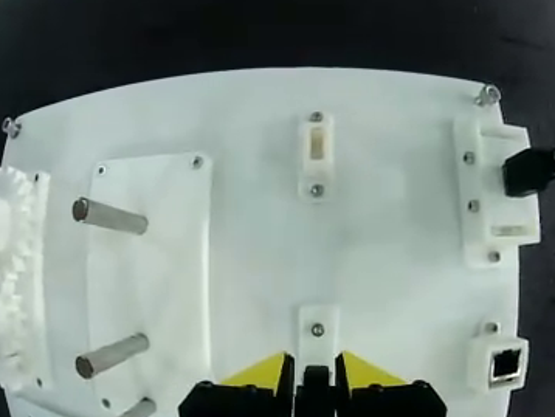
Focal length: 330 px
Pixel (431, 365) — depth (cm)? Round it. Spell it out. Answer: Twelve centimetres
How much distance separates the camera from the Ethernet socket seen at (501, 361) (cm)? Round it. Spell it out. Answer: Ten centimetres
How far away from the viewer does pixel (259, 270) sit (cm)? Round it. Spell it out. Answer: Thirteen centimetres
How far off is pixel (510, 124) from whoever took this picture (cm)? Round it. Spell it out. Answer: Fourteen centimetres
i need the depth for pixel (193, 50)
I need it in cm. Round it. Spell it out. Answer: Sixteen centimetres
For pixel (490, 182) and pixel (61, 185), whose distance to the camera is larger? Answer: Pixel (61, 185)
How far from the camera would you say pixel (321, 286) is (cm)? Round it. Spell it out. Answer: Thirteen centimetres
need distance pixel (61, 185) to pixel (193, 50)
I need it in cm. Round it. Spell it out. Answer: Ten centimetres
